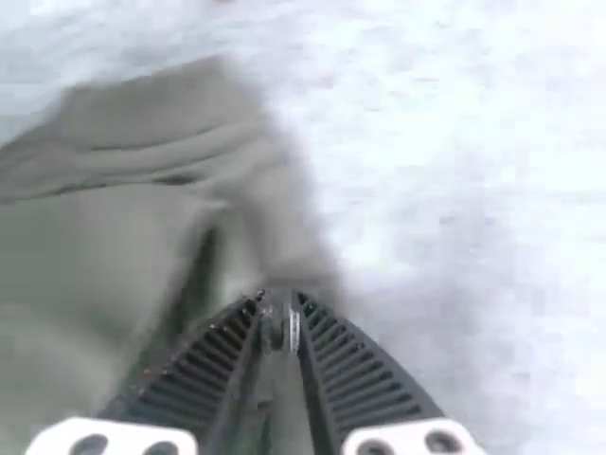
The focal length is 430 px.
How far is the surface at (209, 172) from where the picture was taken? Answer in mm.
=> That's 147 millimetres.
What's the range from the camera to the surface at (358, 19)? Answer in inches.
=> Its depth is about 6.5 inches.
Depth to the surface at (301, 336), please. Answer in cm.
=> It's 11.1 centimetres away.
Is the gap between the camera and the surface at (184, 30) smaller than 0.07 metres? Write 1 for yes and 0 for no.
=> 0
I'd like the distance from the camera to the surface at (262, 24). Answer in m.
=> Approximately 0.156 metres.
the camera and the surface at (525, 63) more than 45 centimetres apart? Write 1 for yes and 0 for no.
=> 0
